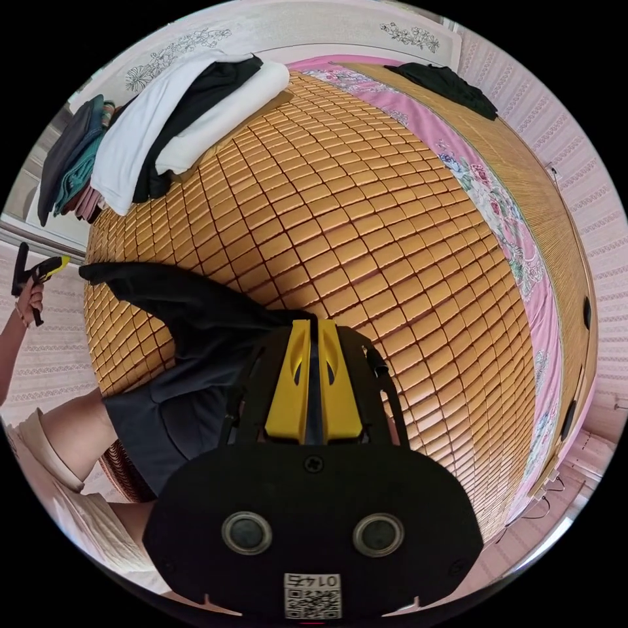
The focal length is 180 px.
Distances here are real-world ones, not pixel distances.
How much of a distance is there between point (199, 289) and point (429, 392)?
0.323 meters

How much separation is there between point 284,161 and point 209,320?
0.857 feet

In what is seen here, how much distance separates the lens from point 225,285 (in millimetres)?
216

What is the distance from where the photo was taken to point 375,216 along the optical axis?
214 millimetres

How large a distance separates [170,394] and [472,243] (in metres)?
0.504

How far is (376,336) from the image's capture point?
20.8cm

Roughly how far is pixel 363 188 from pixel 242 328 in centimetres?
24.6

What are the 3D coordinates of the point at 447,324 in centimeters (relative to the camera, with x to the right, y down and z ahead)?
(17.1, 0.4, 20.5)

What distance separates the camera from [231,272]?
0.216 m

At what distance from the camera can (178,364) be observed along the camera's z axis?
0.204 meters

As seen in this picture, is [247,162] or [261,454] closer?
[261,454]

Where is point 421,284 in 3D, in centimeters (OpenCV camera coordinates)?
(13.3, -4.6, 20.8)

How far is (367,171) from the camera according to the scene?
0.712 feet

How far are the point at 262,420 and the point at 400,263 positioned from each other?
0.223 metres

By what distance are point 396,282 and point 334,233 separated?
98 mm

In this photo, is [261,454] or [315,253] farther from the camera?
[315,253]

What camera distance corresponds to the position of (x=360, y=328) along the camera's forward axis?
0.684 ft

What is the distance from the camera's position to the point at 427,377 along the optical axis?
0.666 ft

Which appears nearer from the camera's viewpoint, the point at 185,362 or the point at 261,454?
the point at 261,454

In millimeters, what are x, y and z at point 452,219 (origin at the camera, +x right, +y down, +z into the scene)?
(211, -157, 213)

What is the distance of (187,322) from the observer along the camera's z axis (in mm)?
206
